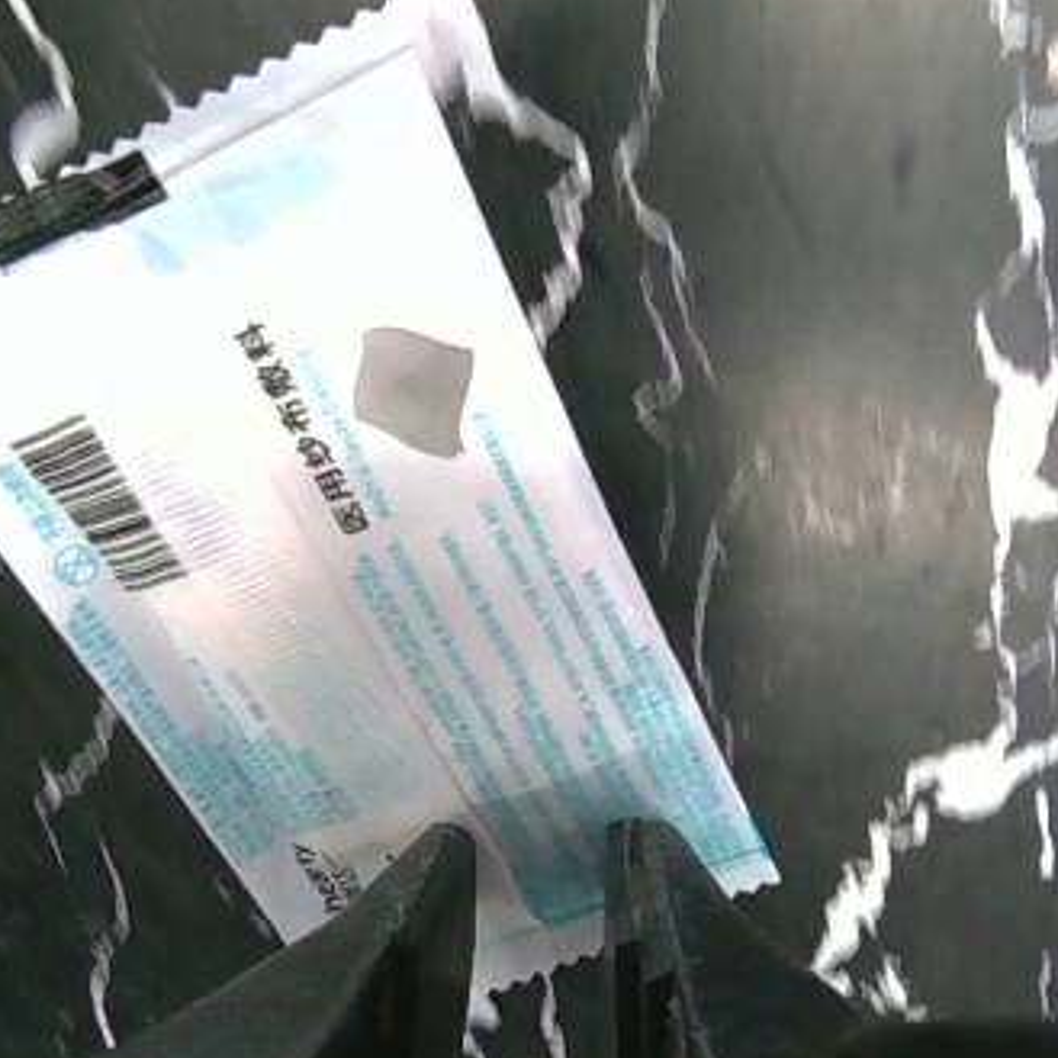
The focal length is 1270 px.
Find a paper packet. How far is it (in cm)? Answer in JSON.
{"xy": [252, 422], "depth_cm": 12.6}
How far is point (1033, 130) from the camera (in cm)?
11.6
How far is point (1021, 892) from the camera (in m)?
0.15
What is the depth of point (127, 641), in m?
0.14
